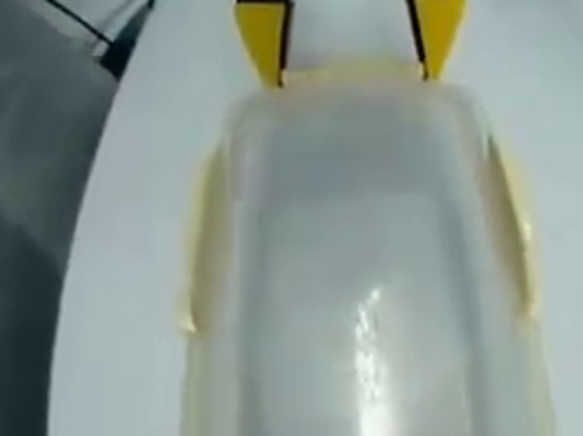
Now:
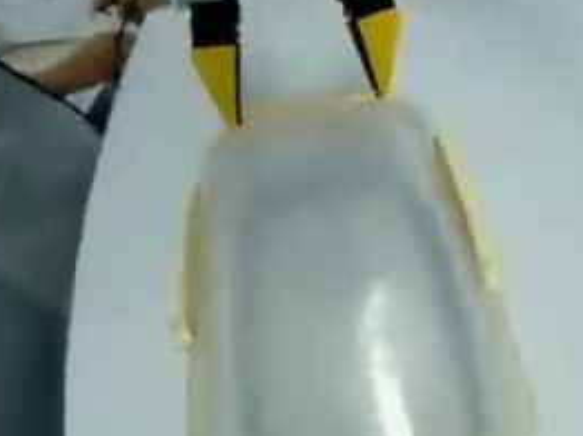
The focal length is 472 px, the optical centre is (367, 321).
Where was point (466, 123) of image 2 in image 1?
[513, 120]
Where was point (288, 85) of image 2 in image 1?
[328, 48]
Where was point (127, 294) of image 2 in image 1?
[131, 257]
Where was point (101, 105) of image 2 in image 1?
[122, 44]
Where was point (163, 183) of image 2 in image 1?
[182, 138]
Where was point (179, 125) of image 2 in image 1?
[205, 75]
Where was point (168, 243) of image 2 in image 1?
[179, 206]
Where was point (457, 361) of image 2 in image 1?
[477, 392]
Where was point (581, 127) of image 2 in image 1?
out of view
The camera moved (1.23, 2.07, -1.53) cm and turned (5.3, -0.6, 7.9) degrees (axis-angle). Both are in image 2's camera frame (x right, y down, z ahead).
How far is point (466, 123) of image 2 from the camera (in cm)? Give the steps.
Match in image 1: (513, 120)
Lens distortion: too large to triangulate
Depth ≈ 29.8 cm
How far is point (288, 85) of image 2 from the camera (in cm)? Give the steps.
Match in image 1: (328, 48)
Lens distortion: too large to triangulate
Depth ≈ 33.6 cm
